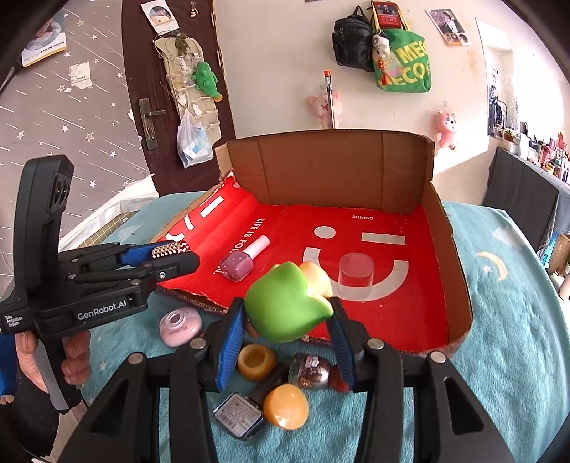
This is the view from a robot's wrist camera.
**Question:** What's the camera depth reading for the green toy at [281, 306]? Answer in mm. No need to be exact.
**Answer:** approximately 99 millimetres

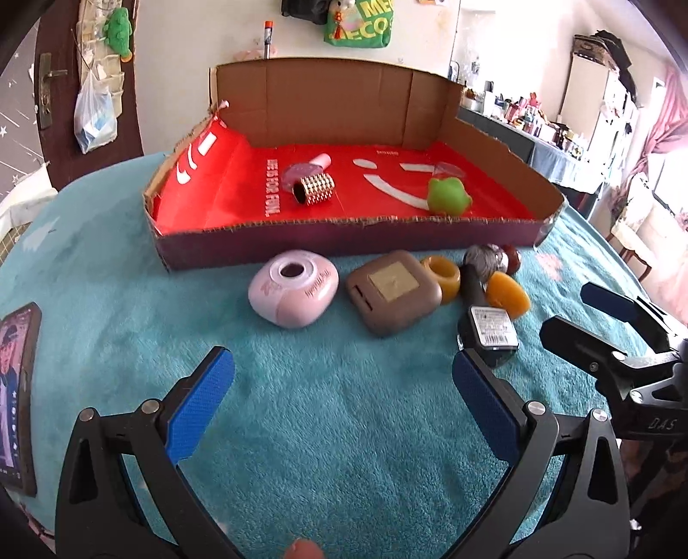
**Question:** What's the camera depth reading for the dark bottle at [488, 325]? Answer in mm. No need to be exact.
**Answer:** approximately 138 millimetres

